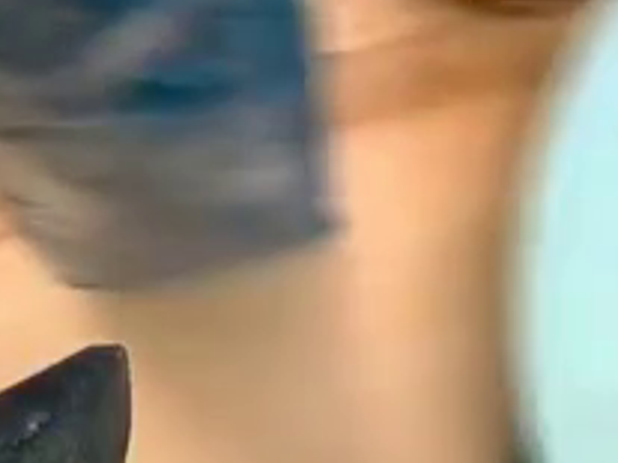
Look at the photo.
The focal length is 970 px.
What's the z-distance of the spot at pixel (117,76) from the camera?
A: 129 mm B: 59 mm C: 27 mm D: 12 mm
A
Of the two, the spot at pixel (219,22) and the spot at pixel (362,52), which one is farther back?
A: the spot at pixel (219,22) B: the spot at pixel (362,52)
B
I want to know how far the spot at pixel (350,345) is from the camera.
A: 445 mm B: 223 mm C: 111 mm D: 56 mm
B
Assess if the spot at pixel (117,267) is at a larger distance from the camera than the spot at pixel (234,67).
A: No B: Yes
B
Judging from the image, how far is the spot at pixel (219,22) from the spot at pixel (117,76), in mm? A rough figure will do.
15 mm
